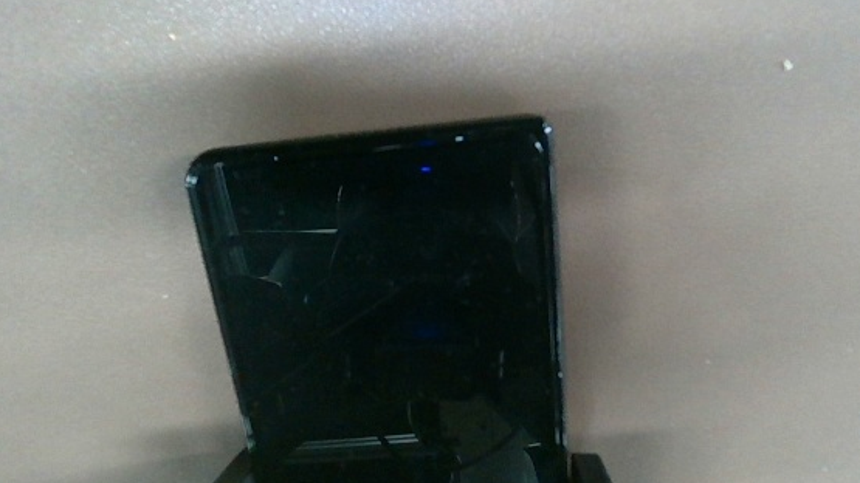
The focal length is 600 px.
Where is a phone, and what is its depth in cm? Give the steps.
Position in the image: (385, 268)
Opposite edges: (235, 385), (560, 369)
Size in the image = √((560 - 235)² + (385 - 369)²) = 325 px
Real size ≈ 6.8 cm
Depth = focal length × real size / size in the image = 600 × 6.8 / 325 = 12.6 cm
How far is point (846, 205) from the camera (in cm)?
13.4
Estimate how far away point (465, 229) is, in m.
0.115
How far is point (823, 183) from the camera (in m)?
0.132
